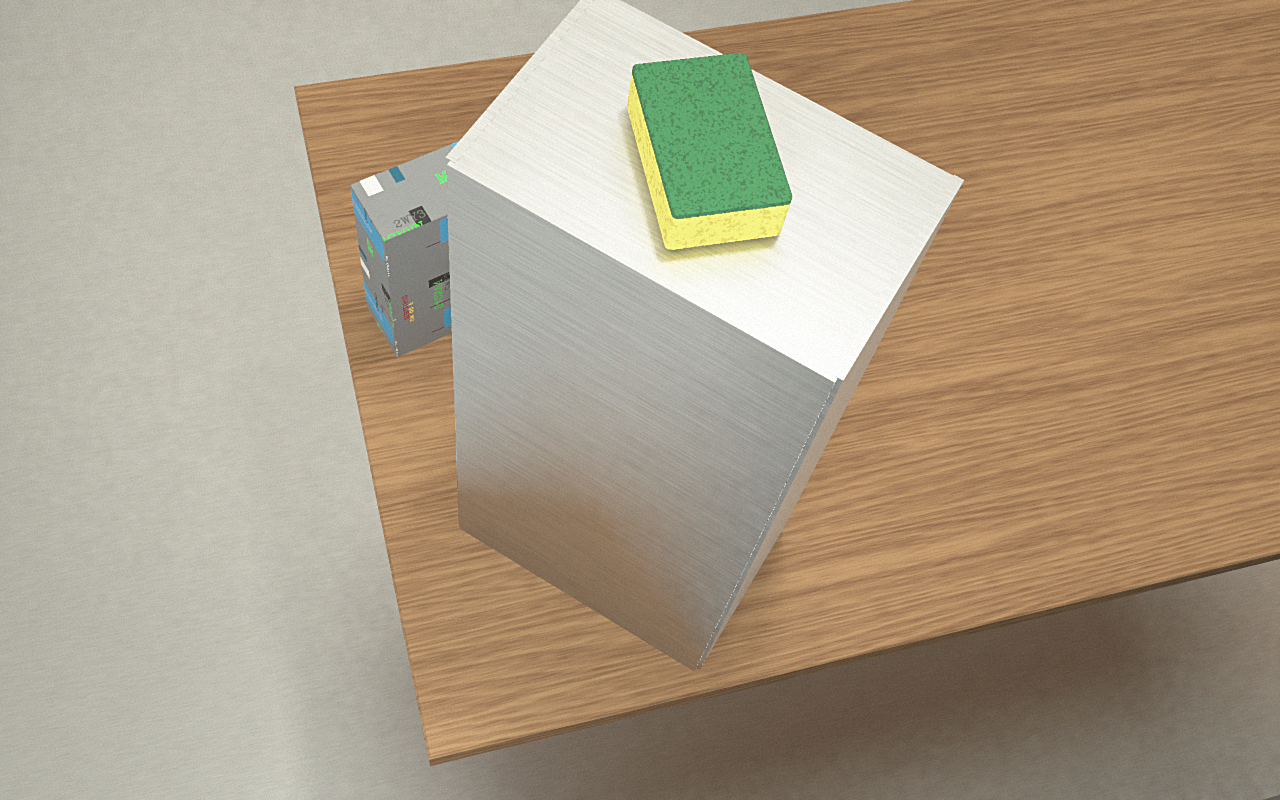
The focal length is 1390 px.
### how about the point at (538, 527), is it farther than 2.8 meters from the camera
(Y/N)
N

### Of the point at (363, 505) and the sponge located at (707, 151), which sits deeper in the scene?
the point at (363, 505)

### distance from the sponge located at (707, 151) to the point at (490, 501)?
0.51 meters

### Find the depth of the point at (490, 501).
1.21 meters

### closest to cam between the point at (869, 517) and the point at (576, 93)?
the point at (576, 93)

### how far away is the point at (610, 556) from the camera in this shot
1.16 meters

